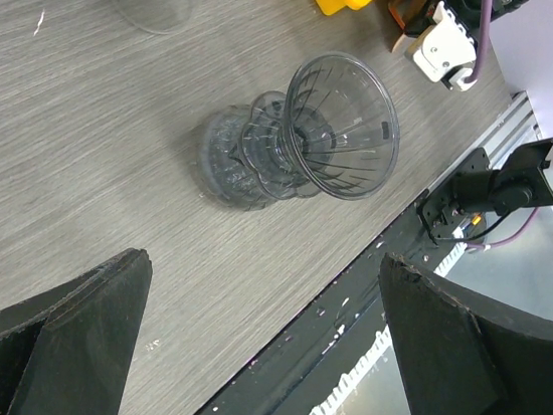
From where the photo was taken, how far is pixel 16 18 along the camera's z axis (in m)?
0.319

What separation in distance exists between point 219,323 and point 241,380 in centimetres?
6.7

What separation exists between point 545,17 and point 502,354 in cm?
80.6

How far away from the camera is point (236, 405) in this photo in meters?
0.404

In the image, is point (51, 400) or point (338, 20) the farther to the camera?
point (338, 20)

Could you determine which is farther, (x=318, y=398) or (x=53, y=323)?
(x=318, y=398)

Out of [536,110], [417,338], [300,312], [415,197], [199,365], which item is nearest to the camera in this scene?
[417,338]

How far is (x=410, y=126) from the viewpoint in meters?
0.579

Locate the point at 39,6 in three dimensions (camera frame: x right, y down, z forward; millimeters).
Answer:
(-200, -170, 329)

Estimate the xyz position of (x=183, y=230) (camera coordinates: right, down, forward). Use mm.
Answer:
(-91, 23, 385)

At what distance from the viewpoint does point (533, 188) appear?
50.3 cm

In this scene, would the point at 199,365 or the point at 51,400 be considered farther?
the point at 199,365

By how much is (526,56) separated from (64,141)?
78.4cm

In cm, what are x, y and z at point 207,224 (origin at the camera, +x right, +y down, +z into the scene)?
(-7.0, 1.7, 39.9)

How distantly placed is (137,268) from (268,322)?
31.9cm

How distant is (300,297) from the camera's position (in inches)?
17.93

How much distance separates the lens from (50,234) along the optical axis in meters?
0.324

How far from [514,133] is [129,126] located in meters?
0.693

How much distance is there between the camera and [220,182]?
1.210 ft

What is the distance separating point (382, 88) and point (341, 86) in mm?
31

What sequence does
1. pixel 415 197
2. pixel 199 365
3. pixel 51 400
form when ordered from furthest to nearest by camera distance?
1. pixel 415 197
2. pixel 199 365
3. pixel 51 400

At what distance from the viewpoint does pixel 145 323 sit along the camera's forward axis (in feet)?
1.185

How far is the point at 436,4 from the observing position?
0.403 meters
